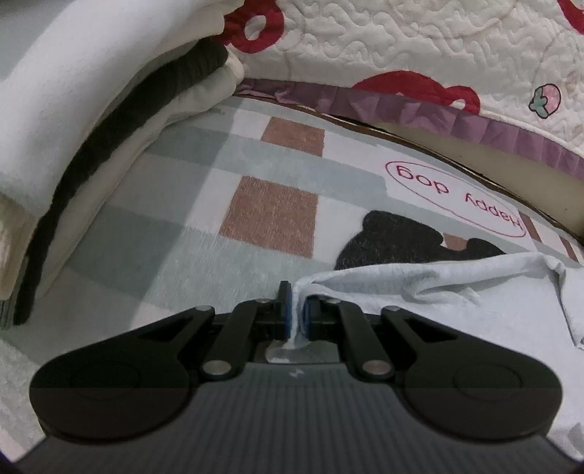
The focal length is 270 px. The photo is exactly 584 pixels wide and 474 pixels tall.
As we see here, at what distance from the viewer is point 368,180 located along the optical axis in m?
0.272

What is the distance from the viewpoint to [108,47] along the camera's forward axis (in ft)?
0.182

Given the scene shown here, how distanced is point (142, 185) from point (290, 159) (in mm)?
141

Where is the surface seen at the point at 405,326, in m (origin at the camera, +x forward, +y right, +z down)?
(0.079, 0.037, 0.031)

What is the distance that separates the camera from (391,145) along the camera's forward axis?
0.337 metres

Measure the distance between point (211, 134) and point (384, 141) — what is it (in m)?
0.224

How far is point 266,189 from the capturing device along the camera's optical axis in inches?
8.97

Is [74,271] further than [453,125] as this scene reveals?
No

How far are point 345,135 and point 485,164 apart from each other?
0.247 meters

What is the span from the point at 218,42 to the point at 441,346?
13.07 inches

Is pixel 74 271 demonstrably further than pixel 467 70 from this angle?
No

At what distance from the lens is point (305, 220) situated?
0.710 ft

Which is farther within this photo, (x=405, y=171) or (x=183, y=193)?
(x=405, y=171)

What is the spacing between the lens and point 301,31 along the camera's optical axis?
0.895 ft

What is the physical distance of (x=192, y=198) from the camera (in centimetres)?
20.2

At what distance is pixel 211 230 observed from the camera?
0.619 ft

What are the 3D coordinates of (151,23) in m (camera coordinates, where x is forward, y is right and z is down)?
(0.066, -0.050, -0.074)

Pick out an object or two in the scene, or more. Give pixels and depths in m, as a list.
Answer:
- quilted cover (402, 47): 0.257 m
- pale blue garment (438, 281): 0.171 m
